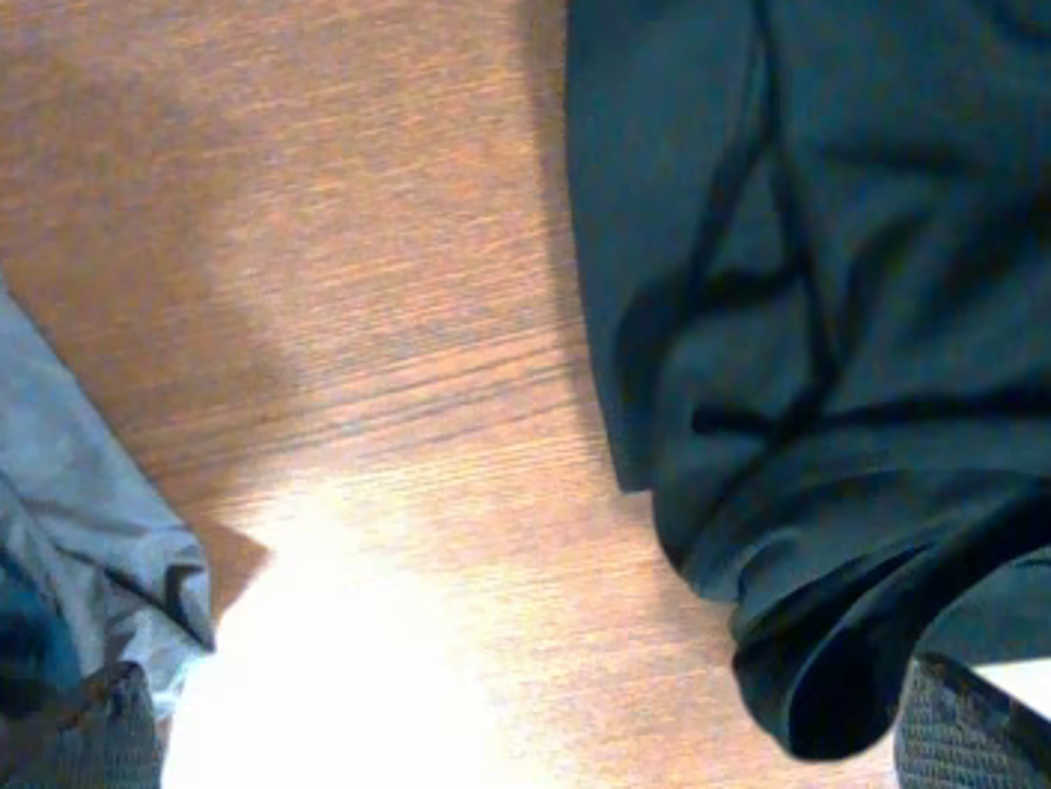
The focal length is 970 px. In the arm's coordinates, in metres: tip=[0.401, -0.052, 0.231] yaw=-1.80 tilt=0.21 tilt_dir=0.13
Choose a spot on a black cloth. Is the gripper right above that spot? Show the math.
Black cloth: pixel (1025, 87)
Spot straight below the gripper: (588, 295)
Error right in the picture ≈ 0.132 m
Error up in the picture ≈ 0.066 m
Picture right, in the arm's axes = (cos(yaw), sin(yaw)) = (cos(-1.80), sin(-1.80)) = (-0.227, -0.974)
Picture up, in the arm's axes = (-sin(yaw), cos(yaw)) = (0.974, -0.227)
Move = error right × picture right + error up × picture up = 0.132 × (-0.227, -0.974) + 0.066 × (0.974, -0.227) = (0.034, -0.144) m
New position = tip + move = (0.401, -0.052) + (0.034, -0.144) = (0.435, -0.196) m
Length of the move = √(0.034² + (-0.144)²) = 0.148 m
Lined up (within 0.02 m)? 0.148 ≥ 0.02, so no
